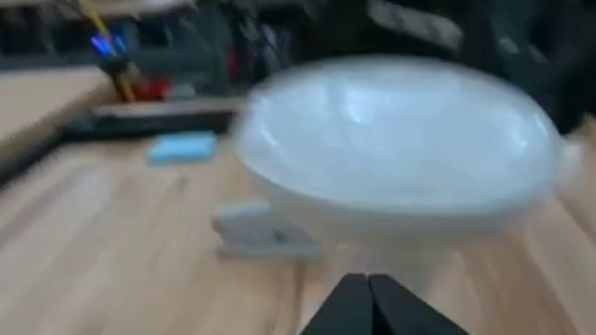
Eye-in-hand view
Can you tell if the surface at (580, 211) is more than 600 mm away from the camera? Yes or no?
No.

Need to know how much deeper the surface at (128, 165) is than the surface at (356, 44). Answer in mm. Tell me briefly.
Depth difference is 292 mm.

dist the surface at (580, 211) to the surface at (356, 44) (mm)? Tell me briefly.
I'd say 250 mm.

